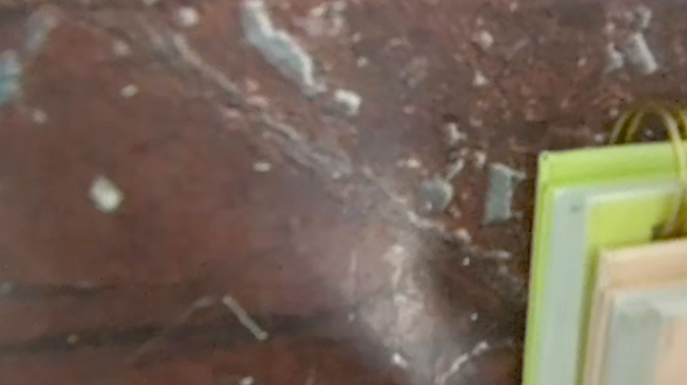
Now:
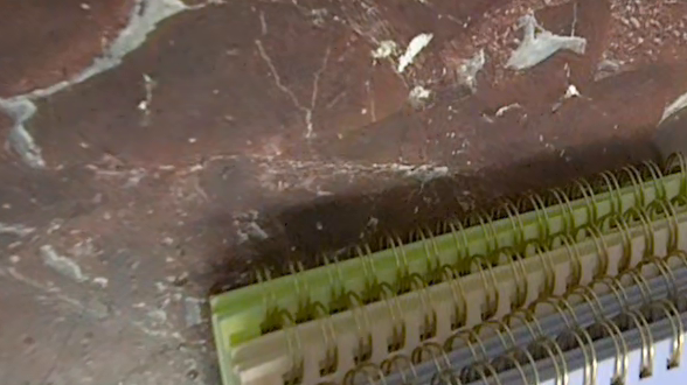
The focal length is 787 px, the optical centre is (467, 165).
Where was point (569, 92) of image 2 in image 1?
out of view
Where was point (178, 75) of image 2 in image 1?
out of view
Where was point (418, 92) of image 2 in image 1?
out of view
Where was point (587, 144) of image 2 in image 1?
out of view
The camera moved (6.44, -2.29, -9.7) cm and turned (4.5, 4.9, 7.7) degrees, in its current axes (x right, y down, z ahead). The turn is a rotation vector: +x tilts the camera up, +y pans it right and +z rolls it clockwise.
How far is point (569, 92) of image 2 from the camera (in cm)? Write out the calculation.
In image 1: out of view, so can't triangulate
Depth by eye ~ 22.9 cm
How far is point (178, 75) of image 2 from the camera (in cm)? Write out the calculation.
In image 1: out of view, so can't triangulate
Depth by eye ~ 18.1 cm
